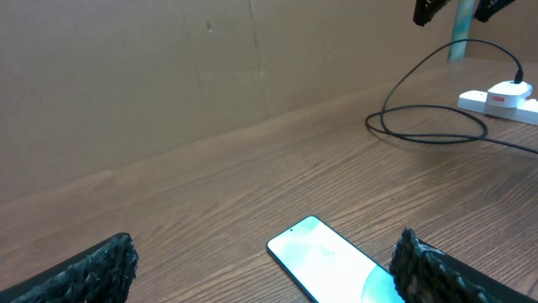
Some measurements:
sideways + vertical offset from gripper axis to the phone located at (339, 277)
right 6.8 centimetres; down 15.4 centimetres
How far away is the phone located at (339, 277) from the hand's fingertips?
20.4 centimetres
